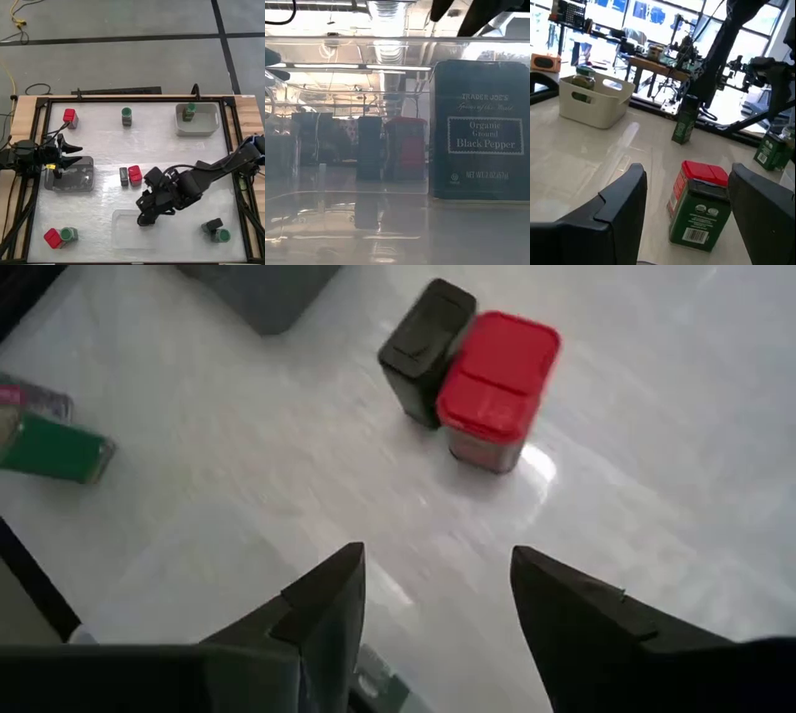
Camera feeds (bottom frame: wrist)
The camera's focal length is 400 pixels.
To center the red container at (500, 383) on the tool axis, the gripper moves 4 cm right and 3 cm up.
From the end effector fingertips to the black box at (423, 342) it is 14 cm.
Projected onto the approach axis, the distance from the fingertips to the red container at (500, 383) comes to 11 cm.
